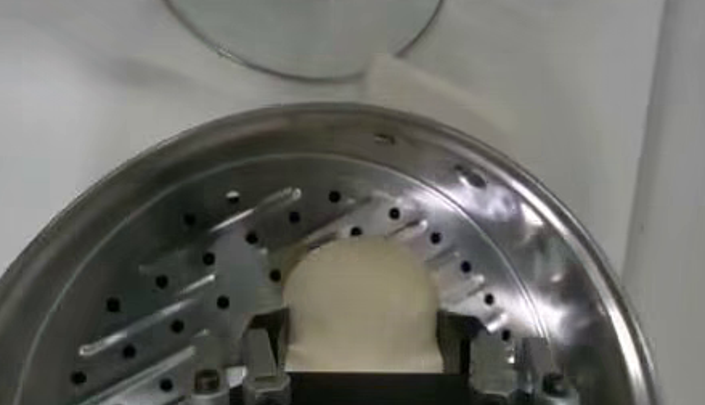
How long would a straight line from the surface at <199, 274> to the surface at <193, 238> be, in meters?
0.02 meters.
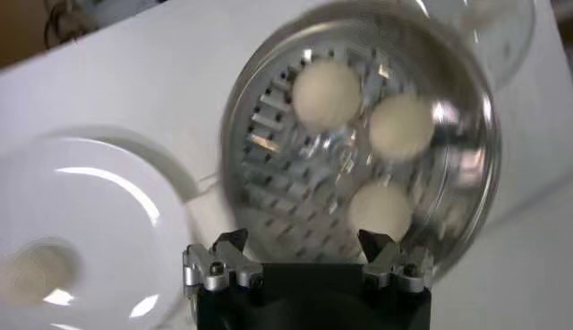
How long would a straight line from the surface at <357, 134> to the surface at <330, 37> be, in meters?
0.11 meters.
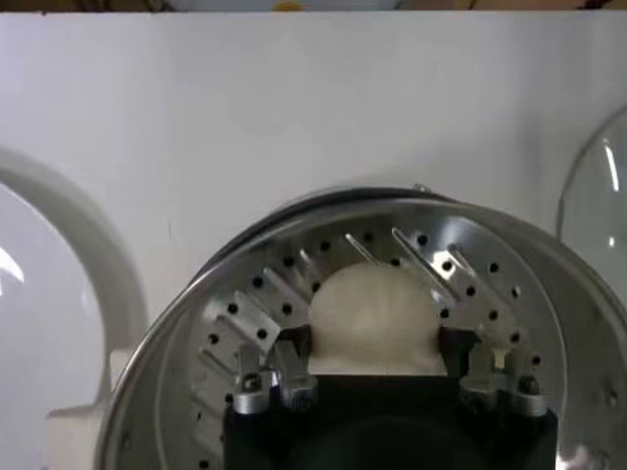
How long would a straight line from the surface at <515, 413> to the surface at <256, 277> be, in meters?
0.17 meters.
